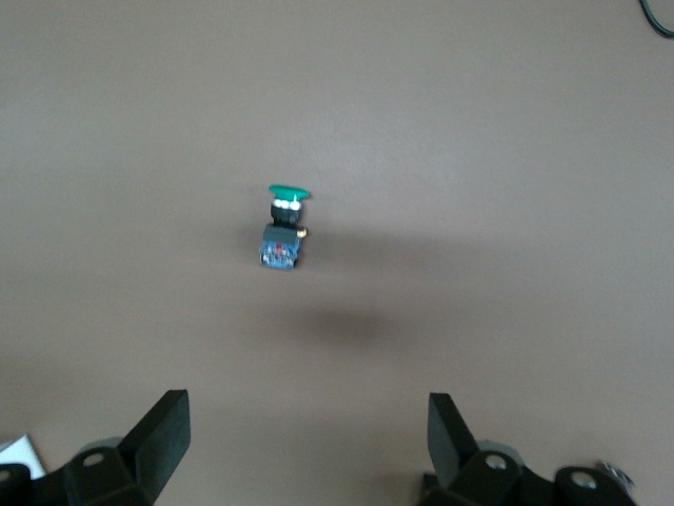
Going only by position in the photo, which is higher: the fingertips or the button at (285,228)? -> the button at (285,228)
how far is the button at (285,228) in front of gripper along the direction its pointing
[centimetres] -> roughly 23.9 centimetres
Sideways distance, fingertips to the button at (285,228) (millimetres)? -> 39 millimetres to the left
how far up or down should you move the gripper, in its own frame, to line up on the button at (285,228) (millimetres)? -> 58 millimetres up
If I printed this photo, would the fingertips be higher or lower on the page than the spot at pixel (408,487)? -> higher
